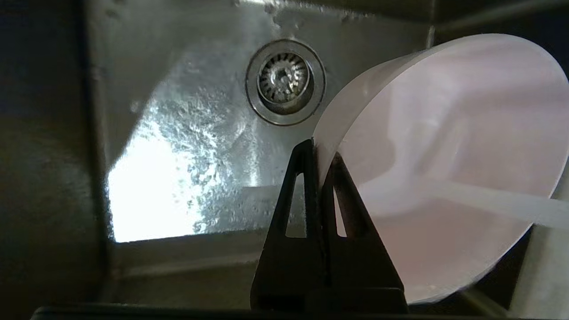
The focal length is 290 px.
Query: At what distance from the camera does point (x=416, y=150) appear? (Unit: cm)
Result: Close to 17.7 cm.
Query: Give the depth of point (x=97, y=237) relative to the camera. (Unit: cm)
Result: Looks like 35.2 cm.
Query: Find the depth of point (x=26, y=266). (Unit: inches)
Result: Its depth is about 8.1 in.
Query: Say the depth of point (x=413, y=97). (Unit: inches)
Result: 6.3 in or so.
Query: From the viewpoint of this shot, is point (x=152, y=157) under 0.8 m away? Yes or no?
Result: yes
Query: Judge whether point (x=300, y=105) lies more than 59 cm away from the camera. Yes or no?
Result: no
